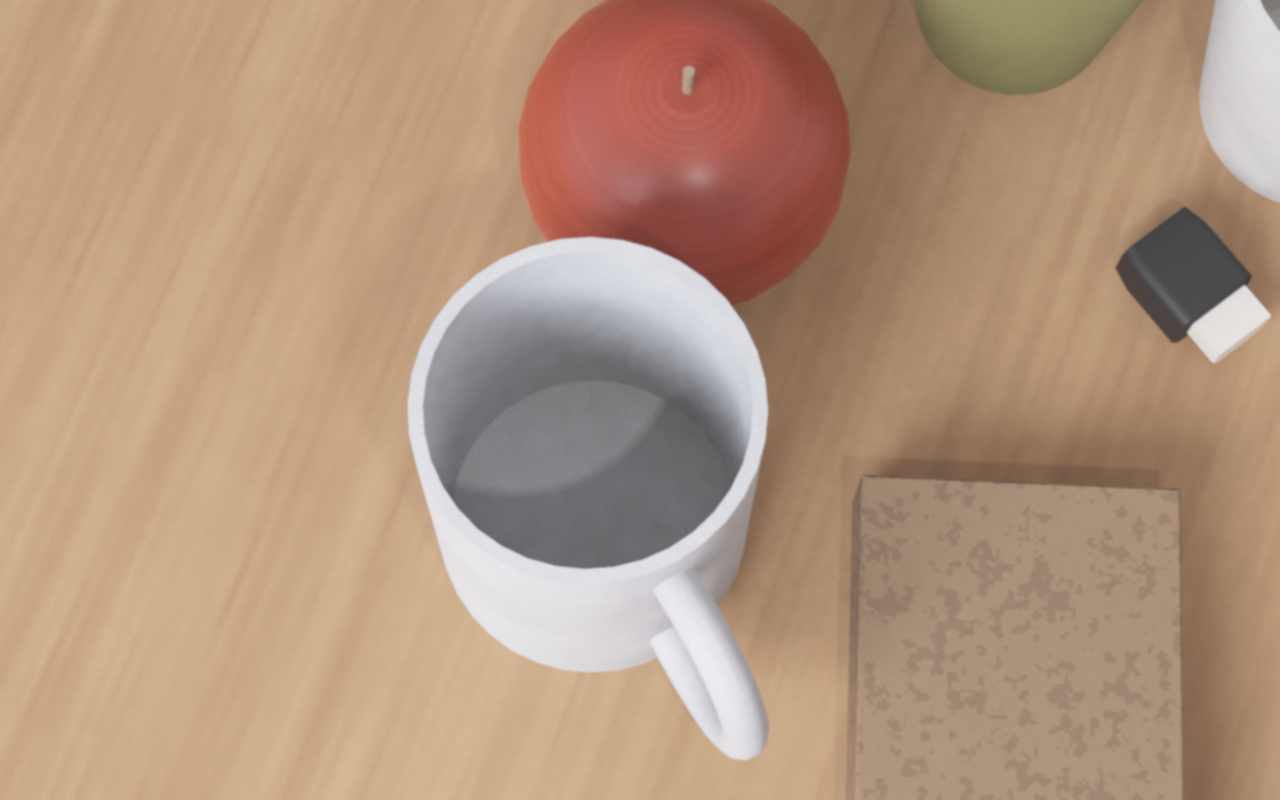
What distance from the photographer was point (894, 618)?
24.07 inches

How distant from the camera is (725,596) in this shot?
2.100 feet

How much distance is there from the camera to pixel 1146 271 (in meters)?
0.647

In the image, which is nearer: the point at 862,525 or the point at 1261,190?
the point at 862,525

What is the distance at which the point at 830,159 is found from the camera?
2.017ft

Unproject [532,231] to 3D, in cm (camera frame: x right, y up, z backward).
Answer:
(-2.6, 4.1, -66.6)

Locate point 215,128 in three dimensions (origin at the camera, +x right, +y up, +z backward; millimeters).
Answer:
(-106, 67, -673)

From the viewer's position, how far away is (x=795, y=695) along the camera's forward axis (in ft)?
2.083

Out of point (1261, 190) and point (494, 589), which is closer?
point (494, 589)

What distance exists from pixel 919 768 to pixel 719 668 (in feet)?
0.242

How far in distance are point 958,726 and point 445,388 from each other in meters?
0.138

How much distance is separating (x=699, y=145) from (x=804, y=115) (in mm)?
27

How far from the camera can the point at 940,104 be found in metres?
0.676

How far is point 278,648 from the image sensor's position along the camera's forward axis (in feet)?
2.091

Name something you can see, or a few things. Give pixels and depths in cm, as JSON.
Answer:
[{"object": "mug", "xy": [598, 466], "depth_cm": 64.6}]

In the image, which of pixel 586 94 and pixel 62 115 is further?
pixel 62 115

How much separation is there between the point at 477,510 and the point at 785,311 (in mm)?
90

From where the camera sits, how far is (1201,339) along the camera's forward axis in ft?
2.123
